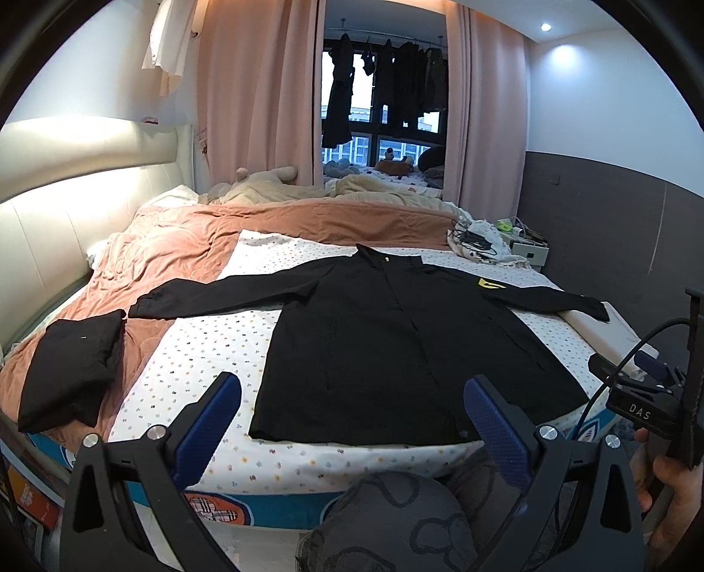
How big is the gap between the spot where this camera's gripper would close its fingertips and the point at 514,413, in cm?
8.0

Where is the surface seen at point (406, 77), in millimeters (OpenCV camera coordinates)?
(487, -1893, 1715)

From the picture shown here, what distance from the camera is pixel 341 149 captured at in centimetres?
237.2

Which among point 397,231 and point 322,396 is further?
point 397,231

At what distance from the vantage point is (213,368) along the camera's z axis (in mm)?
389

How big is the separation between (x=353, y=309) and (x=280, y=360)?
0.215 metres

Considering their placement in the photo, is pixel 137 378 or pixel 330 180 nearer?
pixel 137 378

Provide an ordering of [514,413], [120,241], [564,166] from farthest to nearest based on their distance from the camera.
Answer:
[564,166], [120,241], [514,413]

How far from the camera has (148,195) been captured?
1018 mm

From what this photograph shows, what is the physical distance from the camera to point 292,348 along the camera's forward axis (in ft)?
1.391

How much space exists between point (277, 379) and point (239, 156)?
67.94 inches

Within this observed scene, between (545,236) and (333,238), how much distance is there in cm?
165.9

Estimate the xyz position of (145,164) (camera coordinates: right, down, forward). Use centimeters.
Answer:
(-106.5, -69.8, 98.8)

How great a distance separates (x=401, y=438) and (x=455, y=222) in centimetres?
110.0

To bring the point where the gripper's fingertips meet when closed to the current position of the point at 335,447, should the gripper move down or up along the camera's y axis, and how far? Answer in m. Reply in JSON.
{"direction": "down", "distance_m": 0.140}

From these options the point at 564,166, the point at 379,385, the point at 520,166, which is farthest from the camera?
the point at 520,166

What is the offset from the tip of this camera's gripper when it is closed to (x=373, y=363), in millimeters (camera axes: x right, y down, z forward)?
(37, 65, 282)

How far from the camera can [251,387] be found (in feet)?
1.202

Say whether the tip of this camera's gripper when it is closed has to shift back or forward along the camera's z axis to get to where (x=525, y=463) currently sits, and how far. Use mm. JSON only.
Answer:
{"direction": "back", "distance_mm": 74}

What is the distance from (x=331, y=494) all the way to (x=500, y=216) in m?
2.181

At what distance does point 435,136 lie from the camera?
2.377 m

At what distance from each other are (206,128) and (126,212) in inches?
37.64

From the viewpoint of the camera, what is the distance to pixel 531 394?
1.128 feet

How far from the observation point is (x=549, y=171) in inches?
58.15

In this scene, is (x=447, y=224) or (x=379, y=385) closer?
(x=379, y=385)

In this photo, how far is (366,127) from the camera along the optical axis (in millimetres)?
2302

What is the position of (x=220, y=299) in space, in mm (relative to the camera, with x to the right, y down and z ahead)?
(-293, 3, 569)
